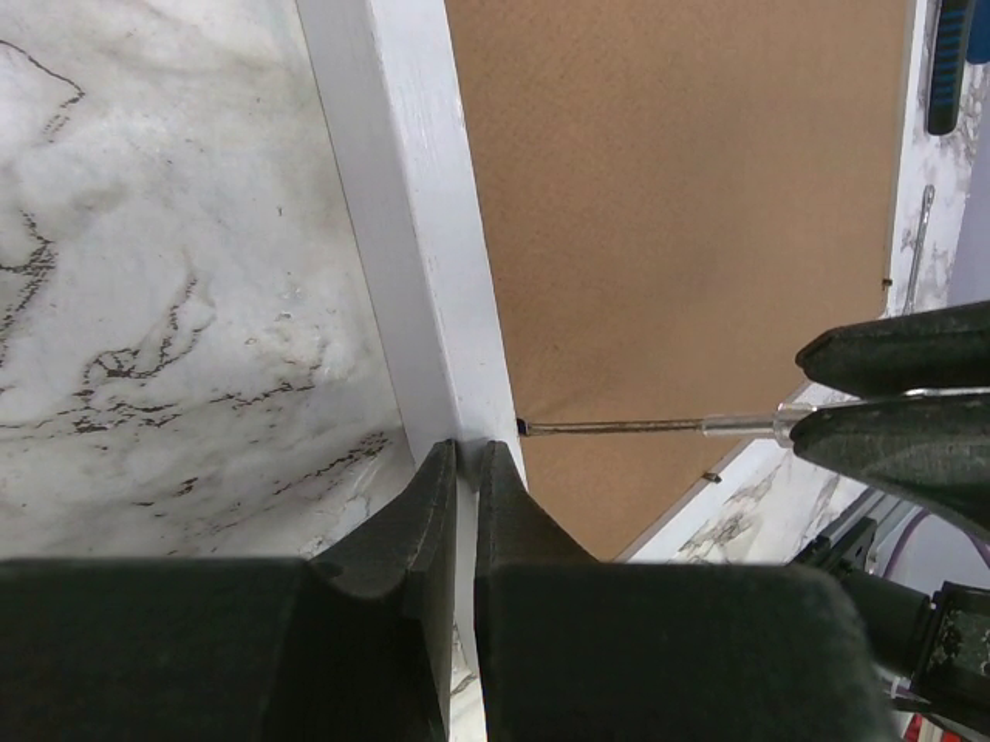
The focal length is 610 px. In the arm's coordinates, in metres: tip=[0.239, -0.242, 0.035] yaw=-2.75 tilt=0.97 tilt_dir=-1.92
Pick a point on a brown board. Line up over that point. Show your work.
Brown board: at (686, 161)
Going straight down, the gripper lands at: (417, 435)
Gap right in the picture ≈ 0.100 m
Gap up in the picture ≈ 0.078 m
Picture right, in the arm's axes = (cos(yaw), sin(yaw)) = (cos(-2.75), sin(-2.75)) = (-0.924, -0.382)
Picture up, in the arm's axes = (-sin(yaw), cos(yaw)) = (0.382, -0.924)
Move = gap right × picture right + gap up × picture up = 0.100 × (-0.924, -0.382) + 0.078 × (0.382, -0.924) = (-0.063, -0.110) m
Target = tip + move = (0.239, -0.242) + (-0.063, -0.110) = (0.176, -0.352) m
Length of the move = √((-0.063)² + (-0.110)²) = 0.127 m
Lined up before moving (within 0.02 m)? 0.127 ≥ 0.02, so no
